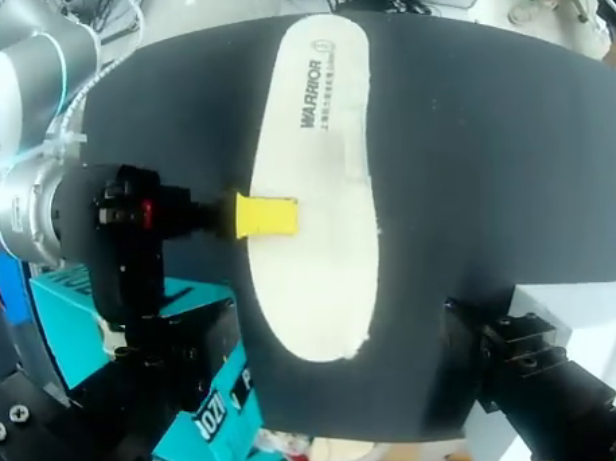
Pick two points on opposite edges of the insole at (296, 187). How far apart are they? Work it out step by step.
True span: about 7.7 cm
Edges: (250, 186), (371, 190)
Span in the image = sqrt((371 - 250)^2 + (190 - 186)^2) = 121 px
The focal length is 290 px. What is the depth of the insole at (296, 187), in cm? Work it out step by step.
Distance from the camera = focal length * true span / span in the image = 290 * 7.7 / 121 = 18.5 cm
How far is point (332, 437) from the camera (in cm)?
38.6
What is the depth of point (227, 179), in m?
0.358
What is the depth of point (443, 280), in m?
0.340
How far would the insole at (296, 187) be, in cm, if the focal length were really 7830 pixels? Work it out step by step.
Distance from the camera = focal length * true span / span in the image = 7830 * 7.7 / 121 = 498.3 cm
